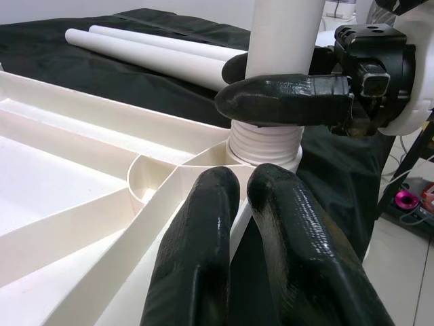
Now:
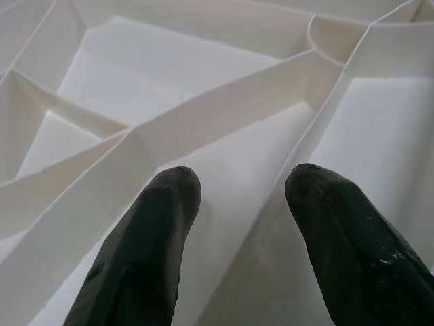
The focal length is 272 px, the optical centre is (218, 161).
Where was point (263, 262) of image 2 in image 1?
out of view
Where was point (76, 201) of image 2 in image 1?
out of view
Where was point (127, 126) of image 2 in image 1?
out of view
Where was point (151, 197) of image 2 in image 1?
on the gripper
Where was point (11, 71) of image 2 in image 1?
out of view
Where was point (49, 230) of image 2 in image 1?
out of view
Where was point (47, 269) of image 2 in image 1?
out of view
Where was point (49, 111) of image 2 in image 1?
out of view
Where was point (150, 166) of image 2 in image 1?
out of view
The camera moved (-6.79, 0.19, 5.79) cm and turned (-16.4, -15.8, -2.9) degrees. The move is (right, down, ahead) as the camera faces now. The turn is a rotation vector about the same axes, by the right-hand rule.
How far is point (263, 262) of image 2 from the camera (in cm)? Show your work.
Same point in image 1: out of view, so can't triangulate
Depth by eye ≈ 9.9 cm
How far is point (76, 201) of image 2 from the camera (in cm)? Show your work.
Same point in image 1: out of view, so can't triangulate
Depth by eye ≈ 11.4 cm
